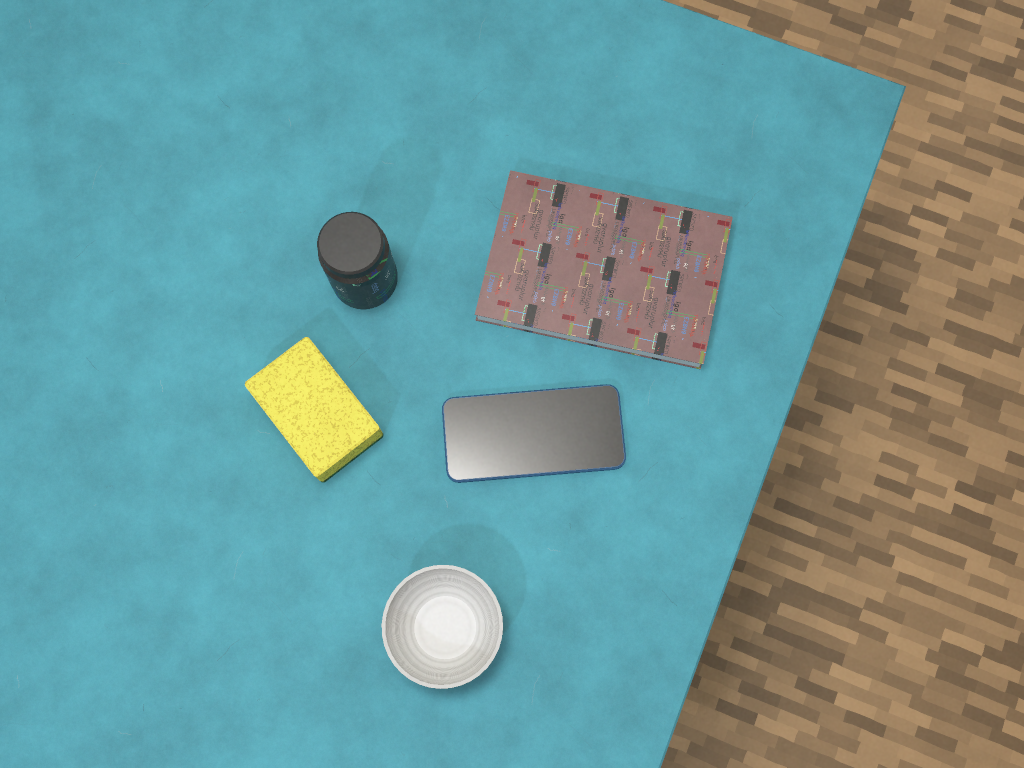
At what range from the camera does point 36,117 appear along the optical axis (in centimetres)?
113.8

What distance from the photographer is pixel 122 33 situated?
1.158 m

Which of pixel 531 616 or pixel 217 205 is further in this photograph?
pixel 217 205

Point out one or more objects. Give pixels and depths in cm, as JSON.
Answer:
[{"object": "book", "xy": [604, 269], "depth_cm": 107.6}, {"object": "jar", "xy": [357, 260], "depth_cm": 99.6}]

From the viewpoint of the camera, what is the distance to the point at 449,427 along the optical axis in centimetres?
105.5

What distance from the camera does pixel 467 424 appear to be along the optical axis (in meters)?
1.056

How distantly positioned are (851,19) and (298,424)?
1.447 meters

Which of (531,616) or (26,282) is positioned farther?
(26,282)

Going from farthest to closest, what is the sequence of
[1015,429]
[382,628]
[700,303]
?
[1015,429], [700,303], [382,628]

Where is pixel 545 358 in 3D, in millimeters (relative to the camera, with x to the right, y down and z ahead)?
(30, -23, 1078)

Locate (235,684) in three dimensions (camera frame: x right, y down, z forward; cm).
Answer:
(-23.7, 25.7, 101.4)

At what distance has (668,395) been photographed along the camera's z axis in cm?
106.8

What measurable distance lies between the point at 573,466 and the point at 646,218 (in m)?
0.239

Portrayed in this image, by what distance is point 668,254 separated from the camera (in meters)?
1.079

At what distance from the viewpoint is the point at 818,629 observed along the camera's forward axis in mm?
1814

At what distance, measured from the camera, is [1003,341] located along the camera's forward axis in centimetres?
191.6

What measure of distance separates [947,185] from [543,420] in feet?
3.987

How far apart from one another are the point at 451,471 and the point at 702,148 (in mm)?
389
